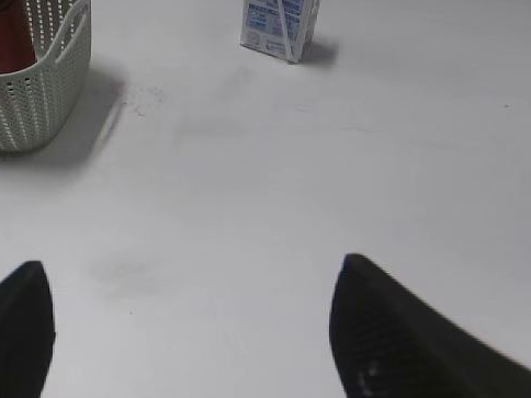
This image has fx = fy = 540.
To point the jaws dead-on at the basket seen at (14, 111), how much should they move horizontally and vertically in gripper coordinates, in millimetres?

Shift 122 millimetres to the left and 34 millimetres down.

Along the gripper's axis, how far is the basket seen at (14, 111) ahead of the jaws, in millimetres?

Roughly 272 millimetres ahead of the tips.

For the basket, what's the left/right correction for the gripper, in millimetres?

About 122 millimetres to the left, I think.

